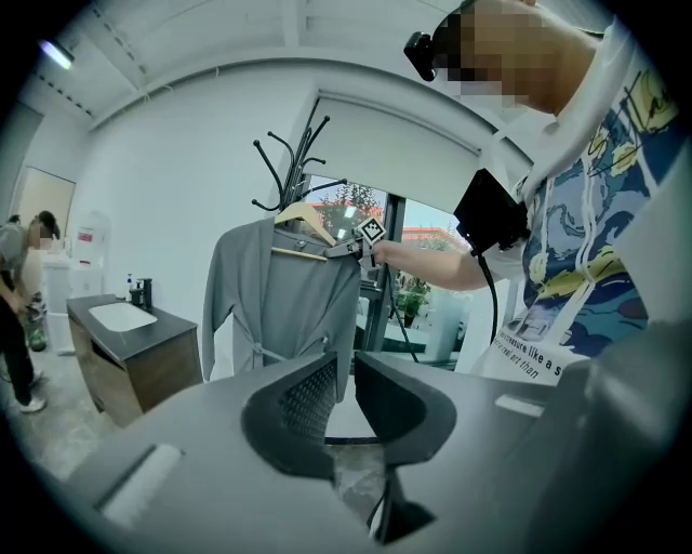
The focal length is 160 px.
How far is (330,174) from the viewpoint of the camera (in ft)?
3.139

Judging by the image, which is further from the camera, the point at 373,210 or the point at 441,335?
the point at 441,335

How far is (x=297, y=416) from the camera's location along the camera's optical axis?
0.216 ft

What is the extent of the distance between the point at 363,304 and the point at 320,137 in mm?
1237

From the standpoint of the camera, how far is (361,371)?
0.284 ft

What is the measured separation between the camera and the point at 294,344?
0.510m

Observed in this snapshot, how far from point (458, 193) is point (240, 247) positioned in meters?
1.498

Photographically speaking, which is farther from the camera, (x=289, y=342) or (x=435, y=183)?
(x=435, y=183)

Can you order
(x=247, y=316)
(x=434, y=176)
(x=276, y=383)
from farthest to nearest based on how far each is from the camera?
(x=434, y=176), (x=247, y=316), (x=276, y=383)

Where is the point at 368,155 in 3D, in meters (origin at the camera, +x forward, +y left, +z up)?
(0.979, -0.149, 0.837)

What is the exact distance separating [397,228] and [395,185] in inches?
11.87

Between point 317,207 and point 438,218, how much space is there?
0.956 m

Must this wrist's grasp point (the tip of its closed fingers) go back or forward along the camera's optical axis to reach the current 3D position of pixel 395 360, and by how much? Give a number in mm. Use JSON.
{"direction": "back", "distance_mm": 29}

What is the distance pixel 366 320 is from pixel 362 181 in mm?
976

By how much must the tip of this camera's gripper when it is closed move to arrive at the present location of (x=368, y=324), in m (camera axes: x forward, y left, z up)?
(1.065, -0.151, -0.305)

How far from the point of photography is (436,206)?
105.4 cm

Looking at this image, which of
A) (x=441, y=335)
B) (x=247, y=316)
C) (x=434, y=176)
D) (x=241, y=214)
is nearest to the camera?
(x=247, y=316)

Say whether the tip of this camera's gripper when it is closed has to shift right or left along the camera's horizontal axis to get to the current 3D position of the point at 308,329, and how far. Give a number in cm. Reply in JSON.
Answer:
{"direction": "left", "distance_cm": 13.3}

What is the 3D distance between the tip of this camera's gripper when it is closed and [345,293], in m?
0.412

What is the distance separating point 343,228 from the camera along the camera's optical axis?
1.102m

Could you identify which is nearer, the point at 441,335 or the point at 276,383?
the point at 276,383

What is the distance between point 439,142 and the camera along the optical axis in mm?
1051

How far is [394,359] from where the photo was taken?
8.2 cm

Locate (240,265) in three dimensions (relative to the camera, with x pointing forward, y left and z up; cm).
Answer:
(42.9, 31.0, 3.0)

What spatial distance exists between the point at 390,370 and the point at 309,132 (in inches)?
33.02

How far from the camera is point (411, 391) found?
54mm

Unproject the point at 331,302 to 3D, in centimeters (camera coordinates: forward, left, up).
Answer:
(52.3, 5.0, -8.7)
